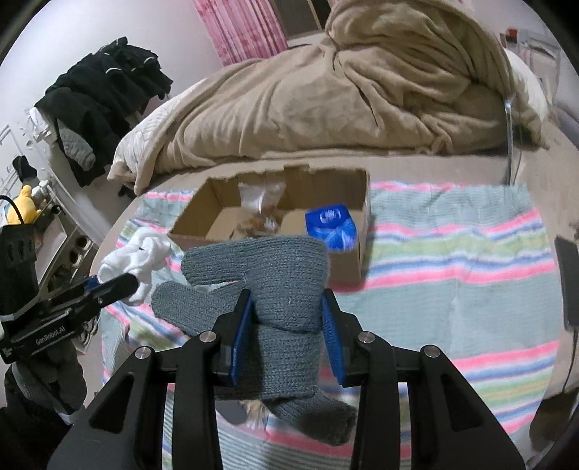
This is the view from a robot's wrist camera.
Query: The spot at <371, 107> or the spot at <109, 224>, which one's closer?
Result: That would be the spot at <371, 107>.
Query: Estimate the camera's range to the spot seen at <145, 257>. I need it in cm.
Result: Depth: 17.4 centimeters.
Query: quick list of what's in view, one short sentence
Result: I can see a bed with a striped sheet, a bunched-up beige blanket, an open box, a dark grey cloth, a white cloth, dark clothes hanging up and black gripper parts.
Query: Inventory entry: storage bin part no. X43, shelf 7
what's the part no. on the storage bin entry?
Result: The part number is X43.
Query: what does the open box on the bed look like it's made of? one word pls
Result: Cardboard
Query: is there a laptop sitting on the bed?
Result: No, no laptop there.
